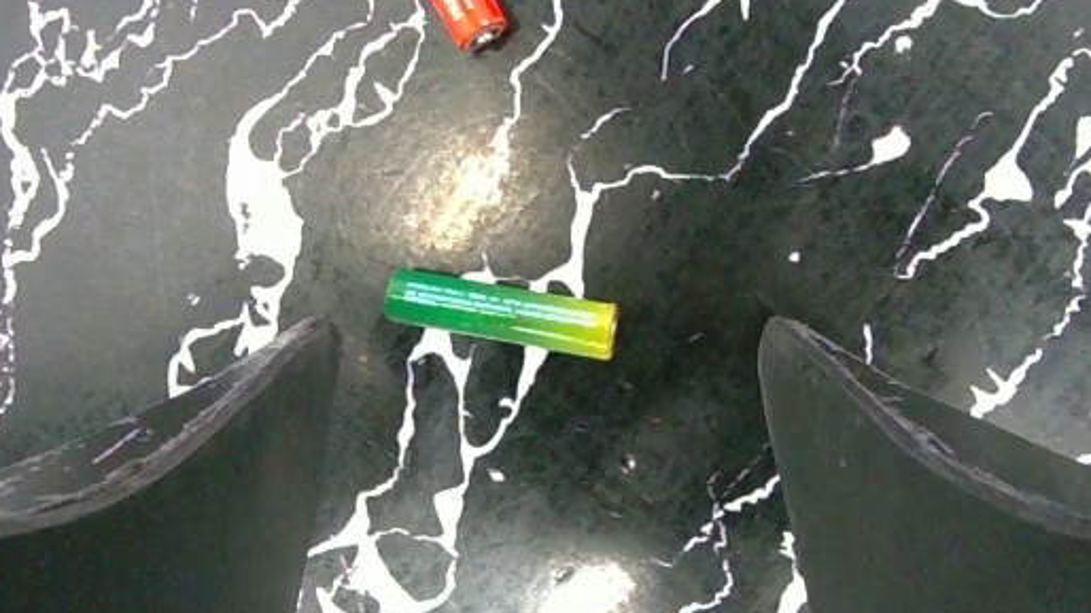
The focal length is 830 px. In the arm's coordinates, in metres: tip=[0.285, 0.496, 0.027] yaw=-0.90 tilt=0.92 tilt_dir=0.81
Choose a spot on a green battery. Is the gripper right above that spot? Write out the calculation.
Green battery: pixel (576, 325)
Where the gripper would land: (553, 345)
Offset right in the picture ≈ 0.005 m
Offset up in the picture ≈ 0.004 m
Picture right, in the arm's axes = (cos(yaw), sin(yaw)) = (cos(-0.90), sin(-0.90)) = (0.622, -0.783)
Picture up, in the arm's axes = (-sin(yaw), cos(yaw)) = (0.783, 0.622)
Move = offset right * picture right + offset up * picture up = 0.005 * (0.622, -0.783) + 0.004 * (0.783, 0.622) = (0.006, -0.001) m
New position = tip + move = (0.285, 0.496) + (0.006, -0.001) = (0.291, 0.495) m
Length of the move = sqrt(0.006^2 + (-0.001)^2) = 0.006 m
Lined up (within 0.02 m)? 0.006 < 0.02, so yes
